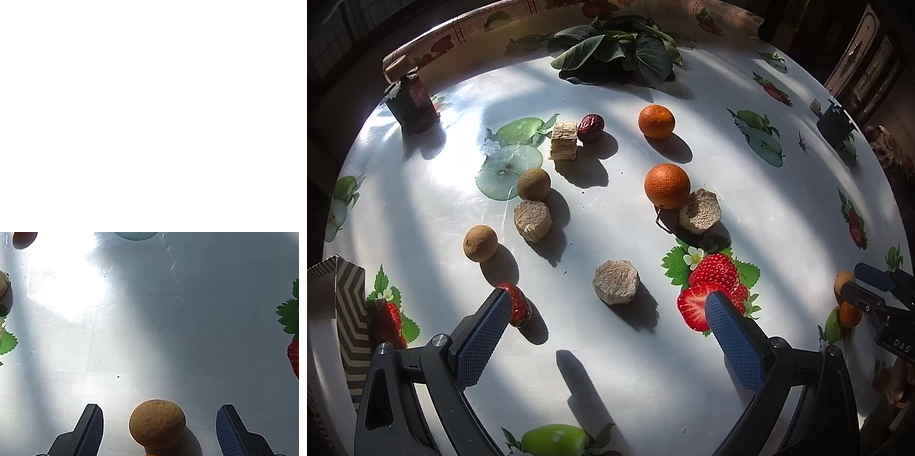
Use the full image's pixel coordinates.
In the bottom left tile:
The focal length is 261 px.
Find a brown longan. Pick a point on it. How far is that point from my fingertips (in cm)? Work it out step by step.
Where the fingertips would meet: pixel (157, 416), depth ~ 12.9 cm
Brown longan: pixel (158, 424), depth ~ 12.1 cm
Ahead = object depth - fingertip depth = 12.1 - 12.9 = -0.8 cm
Right of the fingertips ~ 0.0 cm
Down from the fingertips ~ 0.1 cm
Straight-line distance = sqrt(ahead**2 + right**2 + down**2) = sqrt((-0.8)**2 + 0.0**2 + 0.1**2) = 0.8 cm
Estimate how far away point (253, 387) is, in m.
0.142
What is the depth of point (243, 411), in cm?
13.8
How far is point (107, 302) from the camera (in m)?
0.182
